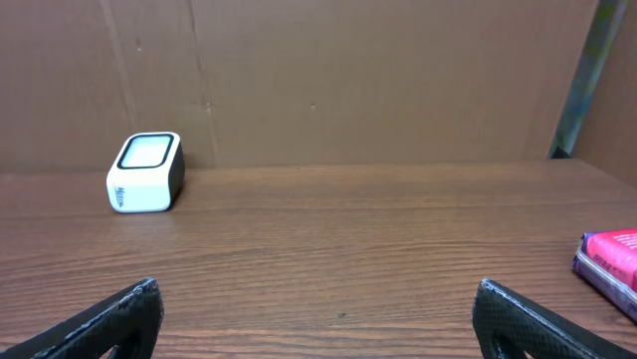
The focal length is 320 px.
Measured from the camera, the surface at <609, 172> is 58.8 cm away.
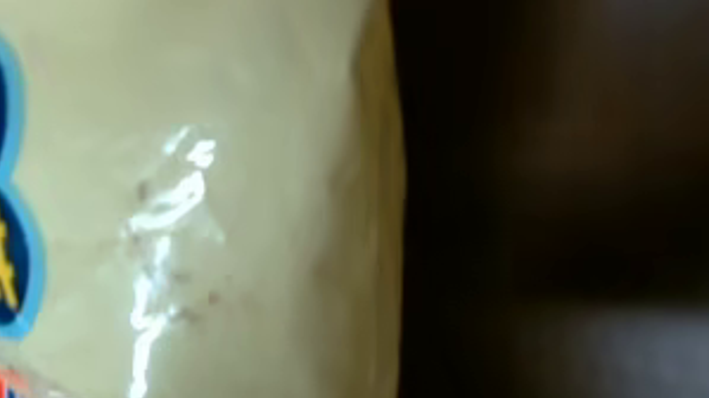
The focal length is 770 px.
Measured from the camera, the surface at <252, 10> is 6.8 cm away.
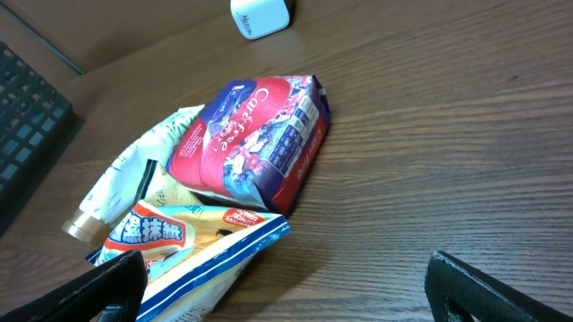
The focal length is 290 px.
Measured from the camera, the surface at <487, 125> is 22.0 cm away.
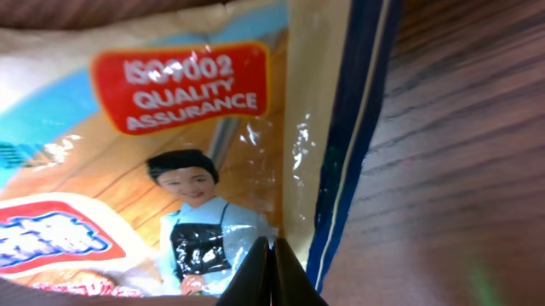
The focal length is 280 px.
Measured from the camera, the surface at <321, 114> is 8.3 cm away.
